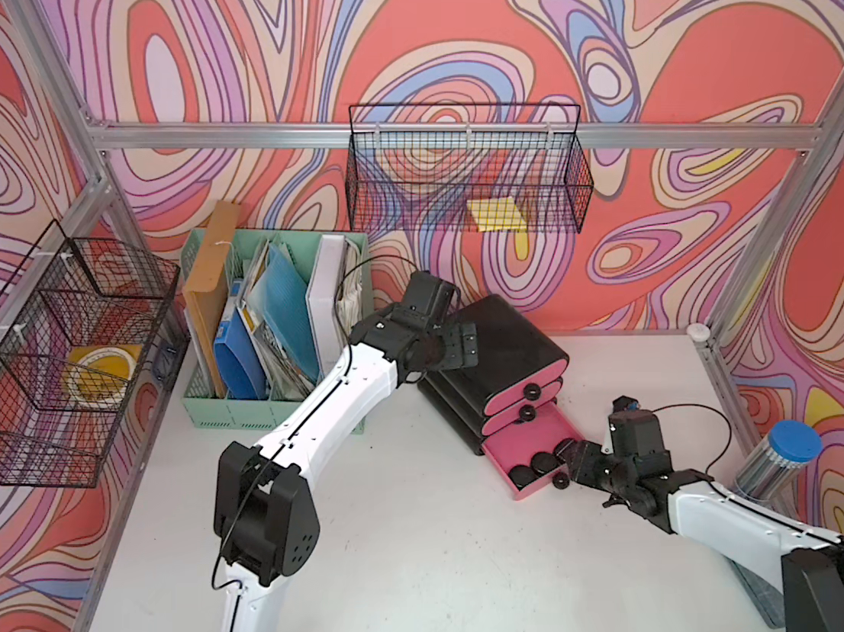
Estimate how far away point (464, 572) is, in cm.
89.6
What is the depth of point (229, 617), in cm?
60.0
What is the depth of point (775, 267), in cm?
105.7
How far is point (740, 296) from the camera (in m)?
1.17
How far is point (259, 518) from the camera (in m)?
0.56
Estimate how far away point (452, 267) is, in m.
1.14
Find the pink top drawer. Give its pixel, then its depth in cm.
(532, 389), 92.9 cm
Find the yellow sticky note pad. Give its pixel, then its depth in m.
(499, 213), 0.930 m
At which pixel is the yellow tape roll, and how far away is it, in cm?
(98, 375), 71.1 cm
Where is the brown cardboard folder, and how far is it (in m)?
(207, 298), 0.823 m
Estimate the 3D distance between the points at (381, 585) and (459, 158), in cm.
73.1
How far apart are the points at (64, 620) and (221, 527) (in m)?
0.51
